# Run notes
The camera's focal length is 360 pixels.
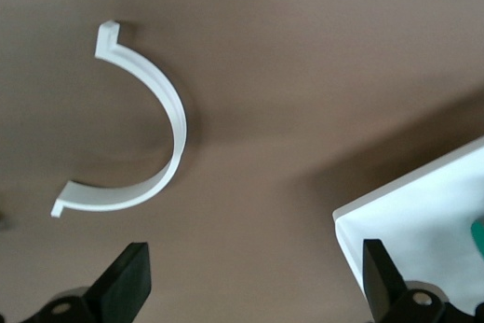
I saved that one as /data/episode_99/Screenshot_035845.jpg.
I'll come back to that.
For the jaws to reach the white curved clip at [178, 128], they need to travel 8 cm left, 3 cm up and 16 cm forward.
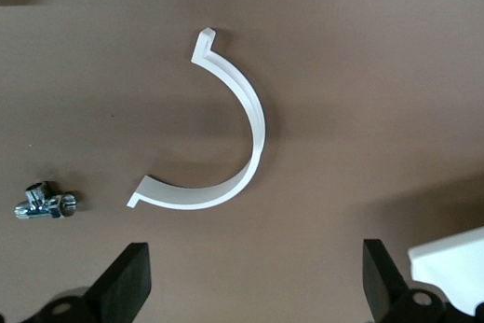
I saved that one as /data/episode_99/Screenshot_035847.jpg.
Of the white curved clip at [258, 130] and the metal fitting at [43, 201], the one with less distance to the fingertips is the white curved clip.
